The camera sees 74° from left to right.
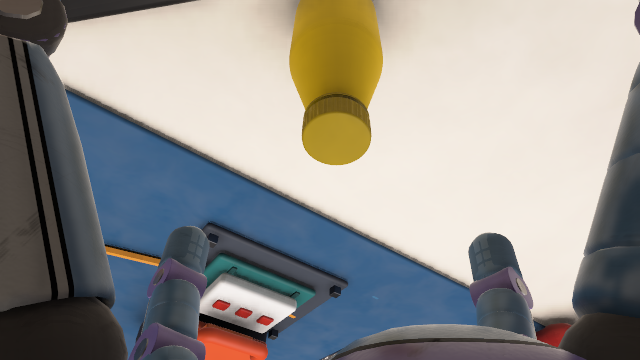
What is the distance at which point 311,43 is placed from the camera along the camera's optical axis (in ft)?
0.728

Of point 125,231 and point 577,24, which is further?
point 125,231

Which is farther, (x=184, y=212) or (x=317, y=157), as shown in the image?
(x=184, y=212)

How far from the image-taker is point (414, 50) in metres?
0.303

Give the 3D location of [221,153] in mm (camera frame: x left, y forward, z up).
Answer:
(87, 375, 23)

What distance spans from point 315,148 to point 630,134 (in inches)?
5.65

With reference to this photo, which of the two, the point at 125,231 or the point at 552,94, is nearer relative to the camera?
the point at 552,94

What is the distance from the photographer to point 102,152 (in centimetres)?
36.7

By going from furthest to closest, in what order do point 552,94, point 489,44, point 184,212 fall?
point 184,212
point 552,94
point 489,44

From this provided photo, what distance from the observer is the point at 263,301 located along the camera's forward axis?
0.467 m

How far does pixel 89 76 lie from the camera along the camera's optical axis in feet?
1.063

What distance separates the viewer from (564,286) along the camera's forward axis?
51.0 centimetres

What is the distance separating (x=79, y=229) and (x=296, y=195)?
13.79 inches

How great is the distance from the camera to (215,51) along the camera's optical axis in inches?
12.09

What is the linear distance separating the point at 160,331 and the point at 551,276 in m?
0.473

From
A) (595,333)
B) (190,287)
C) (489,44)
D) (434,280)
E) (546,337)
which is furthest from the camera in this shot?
(546,337)

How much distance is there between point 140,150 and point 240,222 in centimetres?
11.9

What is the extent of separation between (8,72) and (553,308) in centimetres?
62.0

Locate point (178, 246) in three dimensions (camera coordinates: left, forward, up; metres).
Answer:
(0.069, 0.208, -0.032)

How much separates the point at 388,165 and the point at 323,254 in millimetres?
137

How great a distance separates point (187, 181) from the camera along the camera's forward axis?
389 millimetres

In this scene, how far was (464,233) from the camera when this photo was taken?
0.445m

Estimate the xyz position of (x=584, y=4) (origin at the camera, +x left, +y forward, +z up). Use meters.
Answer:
(-0.172, 0.278, 0.114)
